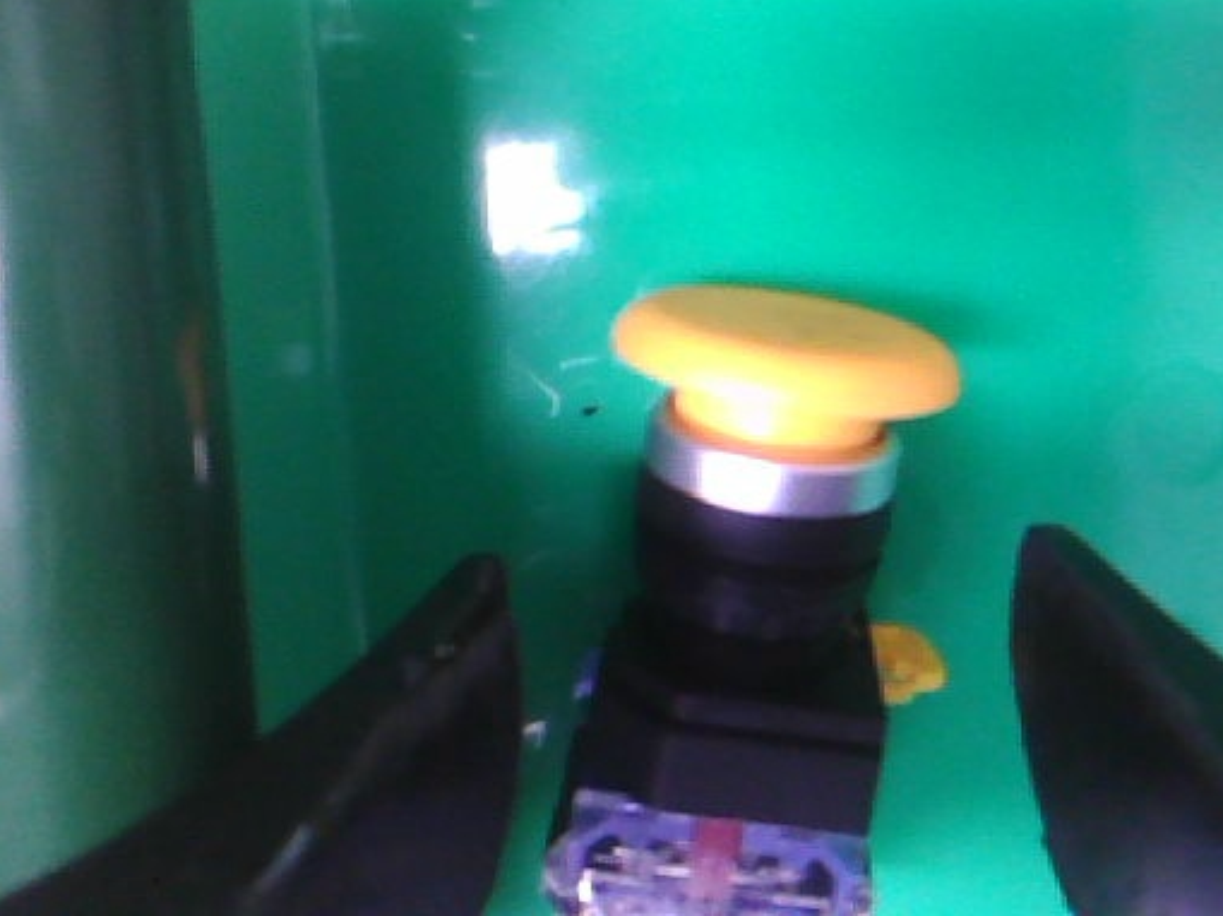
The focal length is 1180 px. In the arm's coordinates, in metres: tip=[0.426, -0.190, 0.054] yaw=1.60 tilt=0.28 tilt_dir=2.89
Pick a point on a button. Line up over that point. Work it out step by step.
Button: at (786, 361)
Where the gripper would land: (778, 612)
Gap right in the image ≈ 0.002 m
Gap up in the image ≈ 0.026 m
Image right, in the arm's axes = (cos(yaw), sin(yaw)) = (cos(1.60), sin(1.60)) = (-0.029, 1.000)
Image up, in the arm's axes = (-sin(yaw), cos(yaw)) = (-1.000, -0.029)
Move = gap right * image right + gap up * image up = 0.002 * (-0.029, 1.000) + 0.026 * (-1.000, -0.029) = (-0.026, 0.001) m
Goal = tip + move = (0.426, -0.190) + (-0.026, 0.001) = (0.400, -0.189) m
Length of the move = sqrt((-0.026)^2 + 0.001^2) = 0.026 m
Lined up already (within 0.02 m)? 0.026 >= 0.02, so no
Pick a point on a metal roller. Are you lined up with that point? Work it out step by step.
Metal roller: at (90, 366)
Where the gripper would land: (778, 612)
Gap right in the image ≈ -0.051 m
Gap up in the image ≈ 0.032 m
Image right, in the arm's axes = (cos(yaw), sin(yaw)) = (cos(1.60), sin(1.60)) = (-0.029, 1.000)
Image up, in the arm's axes = (-sin(yaw), cos(yaw)) = (-1.000, -0.029)
Move = gap right * image right + gap up * image up = -0.051 * (-0.029, 1.000) + 0.032 * (-1.000, -0.029) = (-0.031, -0.052) m
Goal = tip + move = (0.426, -0.190) + (-0.031, -0.052) = (0.395, -0.242) m
Length of the move = sqrt((-0.031)^2 + (-0.052)^2) = 0.061 m
Lined up (within 0.02 m)? 0.061 >= 0.02, so no
